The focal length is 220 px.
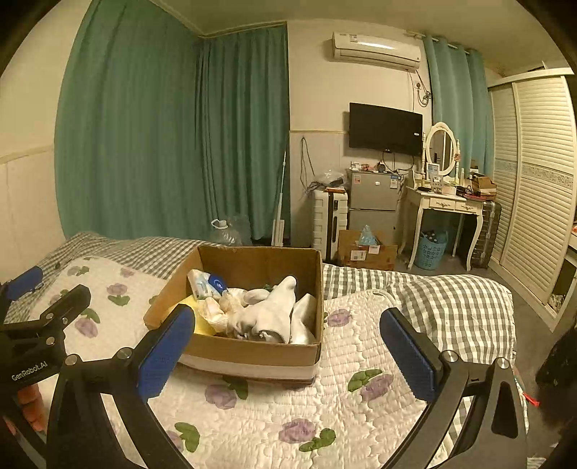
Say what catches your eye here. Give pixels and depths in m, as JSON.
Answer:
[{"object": "grey checked sheet", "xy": [450, 299], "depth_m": 0.272}, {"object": "blue basket", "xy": [431, 250], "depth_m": 1.631}, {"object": "white dressing table", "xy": [441, 204], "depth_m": 1.503}, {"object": "small fridge", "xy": [373, 201], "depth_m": 1.662}, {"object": "brown cardboard box", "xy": [252, 265], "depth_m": 0.384}]

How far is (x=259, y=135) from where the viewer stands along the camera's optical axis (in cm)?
200.2

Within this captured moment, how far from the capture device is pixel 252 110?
1.868m

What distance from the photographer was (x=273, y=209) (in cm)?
220.3

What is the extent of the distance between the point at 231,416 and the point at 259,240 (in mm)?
2176

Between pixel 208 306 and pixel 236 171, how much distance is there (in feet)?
6.744

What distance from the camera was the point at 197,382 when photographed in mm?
263

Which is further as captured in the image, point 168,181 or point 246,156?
point 246,156

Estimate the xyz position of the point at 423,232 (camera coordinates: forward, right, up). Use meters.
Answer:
(1.797, 1.259, 0.095)

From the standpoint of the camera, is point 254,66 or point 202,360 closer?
point 202,360

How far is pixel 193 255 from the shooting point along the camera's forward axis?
1.180 feet

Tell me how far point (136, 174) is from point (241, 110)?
124.3 cm

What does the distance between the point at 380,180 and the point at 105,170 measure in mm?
1925

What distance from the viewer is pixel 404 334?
0.077m

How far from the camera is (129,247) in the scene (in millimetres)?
557

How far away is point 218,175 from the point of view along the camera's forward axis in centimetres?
215.0

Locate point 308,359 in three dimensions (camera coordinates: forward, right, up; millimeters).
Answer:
(219, 23, -128)

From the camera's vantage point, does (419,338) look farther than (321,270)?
No
